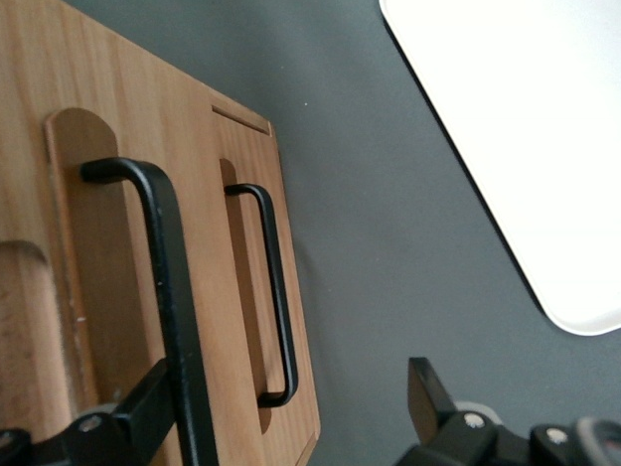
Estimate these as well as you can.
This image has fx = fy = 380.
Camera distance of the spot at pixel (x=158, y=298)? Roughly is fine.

13 centimetres.

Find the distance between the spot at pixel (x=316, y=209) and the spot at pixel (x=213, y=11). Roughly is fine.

25 centimetres.

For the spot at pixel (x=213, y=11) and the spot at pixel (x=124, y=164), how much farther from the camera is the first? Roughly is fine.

28 centimetres.

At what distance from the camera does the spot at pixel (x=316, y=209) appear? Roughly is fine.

40 centimetres.

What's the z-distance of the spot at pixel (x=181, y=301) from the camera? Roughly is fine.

14 centimetres.

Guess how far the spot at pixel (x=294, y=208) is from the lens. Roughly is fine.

41 centimetres.

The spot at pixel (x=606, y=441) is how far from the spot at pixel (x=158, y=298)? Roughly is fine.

30 centimetres.

